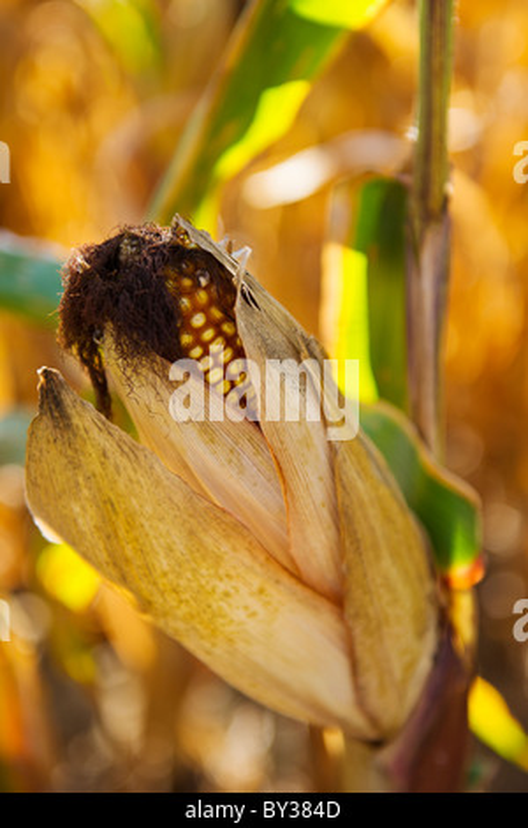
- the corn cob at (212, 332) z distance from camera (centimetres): 36.3
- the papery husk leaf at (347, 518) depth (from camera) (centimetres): 38.7
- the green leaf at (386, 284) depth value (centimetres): 45.5
